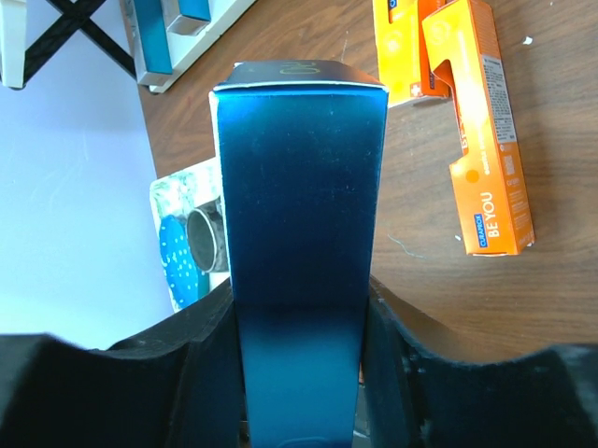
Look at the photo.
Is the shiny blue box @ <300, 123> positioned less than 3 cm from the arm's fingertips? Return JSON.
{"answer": false}
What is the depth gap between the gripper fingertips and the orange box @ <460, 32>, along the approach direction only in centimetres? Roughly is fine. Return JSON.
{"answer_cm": 15}
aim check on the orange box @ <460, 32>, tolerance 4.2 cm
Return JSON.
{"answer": false}
